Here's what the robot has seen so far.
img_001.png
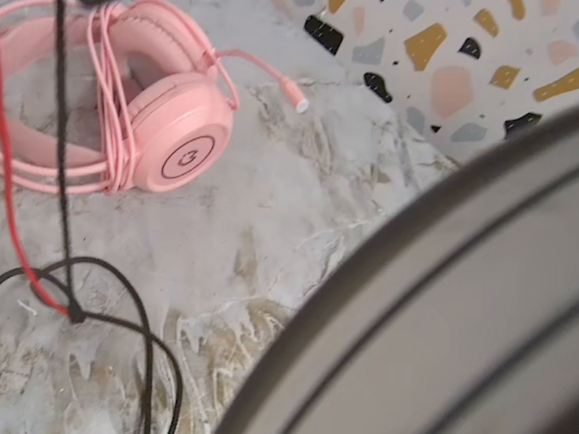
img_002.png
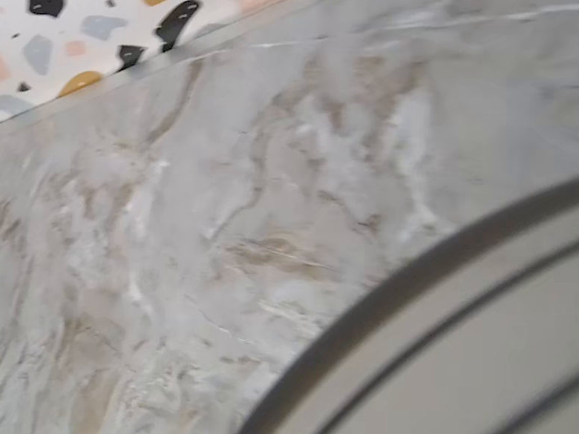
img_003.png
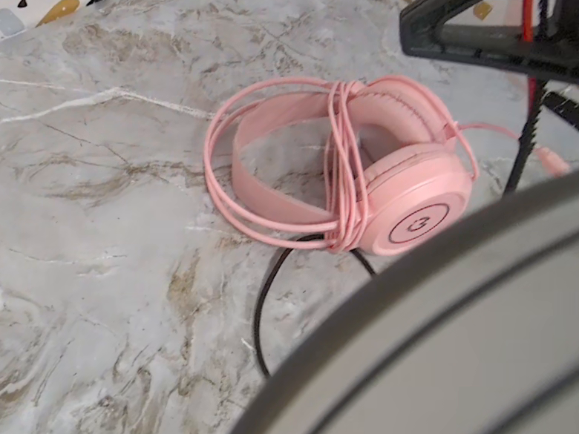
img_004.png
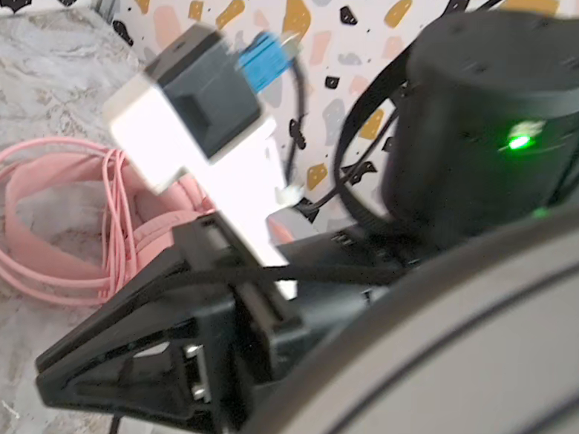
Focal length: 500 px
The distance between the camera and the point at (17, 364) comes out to 342 millimetres.
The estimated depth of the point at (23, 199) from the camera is 447 millimetres.
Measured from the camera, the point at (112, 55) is 706 millimetres away.
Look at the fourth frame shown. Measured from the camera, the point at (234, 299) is 191 millimetres away.
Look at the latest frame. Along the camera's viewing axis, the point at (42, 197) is 464 millimetres out.
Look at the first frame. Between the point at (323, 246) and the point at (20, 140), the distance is 303 millimetres.
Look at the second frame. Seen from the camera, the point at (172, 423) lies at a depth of 313 millimetres.
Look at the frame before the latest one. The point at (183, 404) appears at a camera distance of 365 millimetres.
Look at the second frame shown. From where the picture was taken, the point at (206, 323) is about 339 millimetres away.
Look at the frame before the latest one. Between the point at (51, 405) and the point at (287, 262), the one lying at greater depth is the point at (287, 262).
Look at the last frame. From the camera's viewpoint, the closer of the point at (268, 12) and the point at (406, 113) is the point at (406, 113).
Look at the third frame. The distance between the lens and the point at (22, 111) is 465 millimetres.
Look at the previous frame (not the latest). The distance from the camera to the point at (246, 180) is 453 millimetres.
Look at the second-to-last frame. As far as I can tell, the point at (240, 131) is 472 millimetres from the camera.
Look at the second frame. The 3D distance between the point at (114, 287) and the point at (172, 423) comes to 108 millimetres.
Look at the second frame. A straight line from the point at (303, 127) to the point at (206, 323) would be 155 millimetres long.
